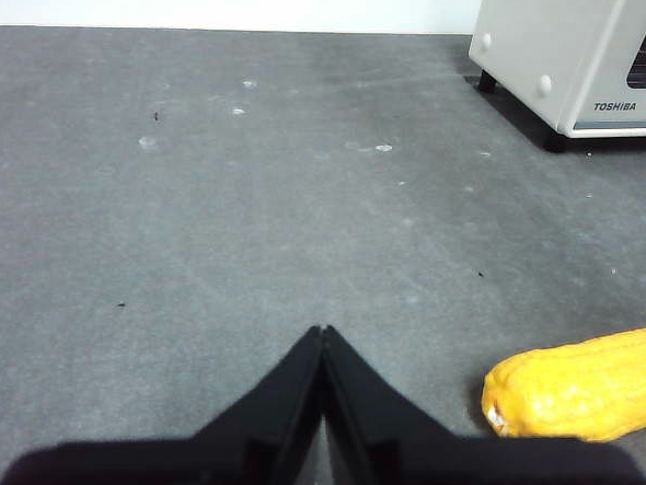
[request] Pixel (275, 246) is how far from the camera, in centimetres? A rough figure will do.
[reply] 33 cm.
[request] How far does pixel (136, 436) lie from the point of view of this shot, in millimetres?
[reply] 219 mm.
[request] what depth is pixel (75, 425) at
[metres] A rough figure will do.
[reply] 0.22 m.
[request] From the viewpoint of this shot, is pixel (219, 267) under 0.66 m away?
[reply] Yes.
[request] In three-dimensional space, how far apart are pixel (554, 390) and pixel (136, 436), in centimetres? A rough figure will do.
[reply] 18 cm.
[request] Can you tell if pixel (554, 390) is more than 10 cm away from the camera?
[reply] Yes.
